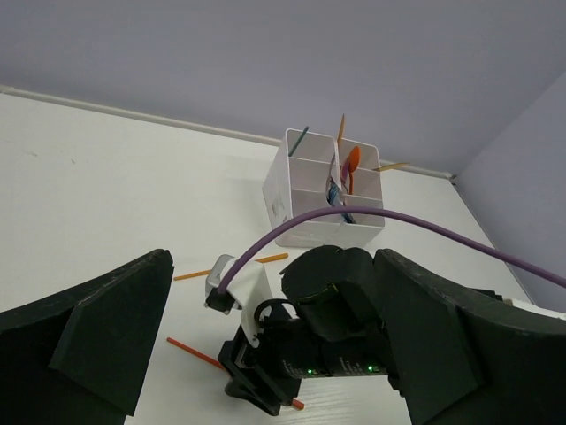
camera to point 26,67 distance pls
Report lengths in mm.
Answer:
That's 582 mm.
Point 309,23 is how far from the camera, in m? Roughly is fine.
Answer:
Somewhere near 0.61 m.
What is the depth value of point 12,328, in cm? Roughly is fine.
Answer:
Looks like 7 cm.
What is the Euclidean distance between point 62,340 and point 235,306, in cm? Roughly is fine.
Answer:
Approximately 23 cm.
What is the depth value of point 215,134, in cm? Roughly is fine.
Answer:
Point 215,134 sits about 73 cm away.
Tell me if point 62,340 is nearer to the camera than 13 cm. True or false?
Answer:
True
